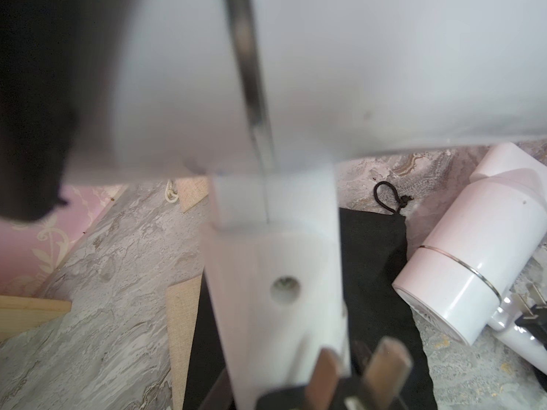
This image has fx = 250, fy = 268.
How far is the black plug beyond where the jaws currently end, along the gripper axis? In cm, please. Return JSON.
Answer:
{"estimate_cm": 4.9}
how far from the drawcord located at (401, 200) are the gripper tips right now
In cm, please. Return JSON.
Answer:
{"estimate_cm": 22.3}
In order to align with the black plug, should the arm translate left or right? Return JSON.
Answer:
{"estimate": "right"}
